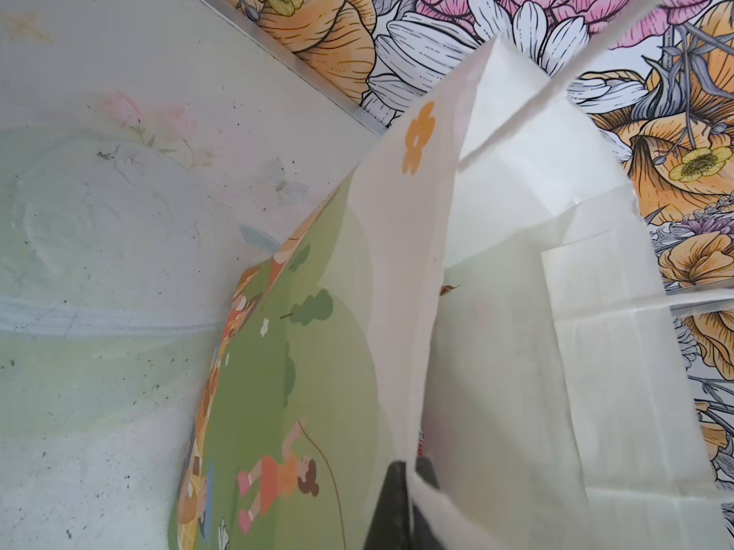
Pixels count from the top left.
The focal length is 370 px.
Judging from the image, how far is point (x=74, y=18) from point (x=615, y=255) in inches? No need to be exact.
About 16 inches
Report the depth value at point (x=74, y=18). In inches, please. No need to be exact.
About 12 inches
camera to point (x=615, y=255) distance pls
In inches, please. No need to be exact.
About 7 inches
what depth is point (x=111, y=290) at
In inches, please. No need to be exact.
About 11 inches
